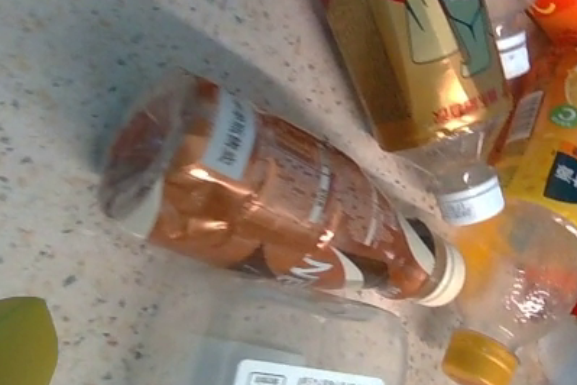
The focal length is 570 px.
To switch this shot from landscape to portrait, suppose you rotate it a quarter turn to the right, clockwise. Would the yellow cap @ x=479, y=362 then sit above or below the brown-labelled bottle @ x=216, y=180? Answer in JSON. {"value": "below"}
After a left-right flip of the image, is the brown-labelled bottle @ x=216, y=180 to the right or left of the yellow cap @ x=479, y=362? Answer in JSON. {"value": "right"}
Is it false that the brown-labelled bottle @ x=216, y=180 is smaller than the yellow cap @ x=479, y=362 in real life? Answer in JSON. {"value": "yes"}
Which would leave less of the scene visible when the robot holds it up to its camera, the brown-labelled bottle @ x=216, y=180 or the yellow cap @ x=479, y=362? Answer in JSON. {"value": "the brown-labelled bottle"}
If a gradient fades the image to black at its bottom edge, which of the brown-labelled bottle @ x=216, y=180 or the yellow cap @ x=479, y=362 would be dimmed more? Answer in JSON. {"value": "the yellow cap"}
